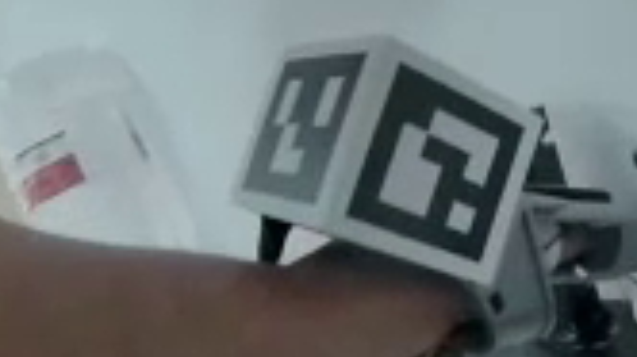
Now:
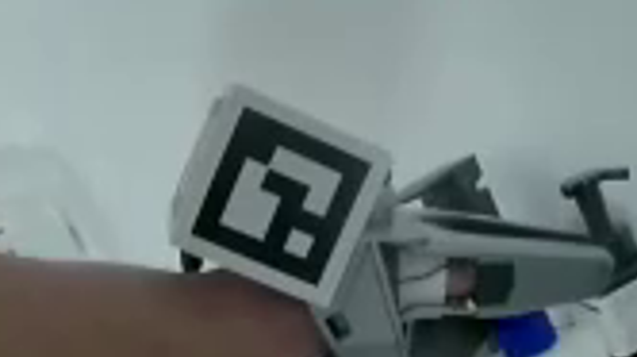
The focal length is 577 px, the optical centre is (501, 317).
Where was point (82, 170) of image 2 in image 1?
[146, 82]
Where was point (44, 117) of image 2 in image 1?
[112, 25]
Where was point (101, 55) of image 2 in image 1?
out of view
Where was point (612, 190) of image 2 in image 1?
out of view
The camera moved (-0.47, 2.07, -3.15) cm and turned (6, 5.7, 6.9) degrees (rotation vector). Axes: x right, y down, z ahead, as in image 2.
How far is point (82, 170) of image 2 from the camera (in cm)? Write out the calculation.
Same point in image 1: (146, 82)
Lens distortion: too large to triangulate
Depth ≈ 85.2 cm
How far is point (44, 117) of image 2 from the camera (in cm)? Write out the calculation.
Same point in image 1: (112, 25)
Lens distortion: too large to triangulate
Depth ≈ 84.3 cm
